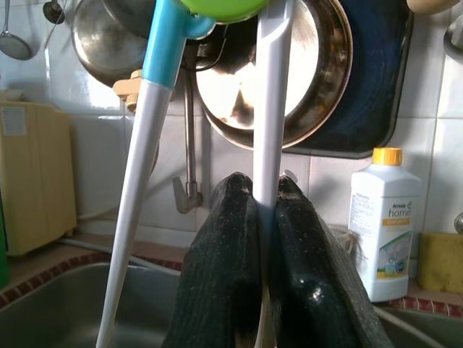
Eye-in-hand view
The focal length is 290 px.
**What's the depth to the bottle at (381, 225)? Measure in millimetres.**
Seen from the camera, the bottle at (381, 225) lies at a depth of 406 millimetres.

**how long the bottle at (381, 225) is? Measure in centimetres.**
The maximum extent of the bottle at (381, 225) is roughly 22.6 centimetres.

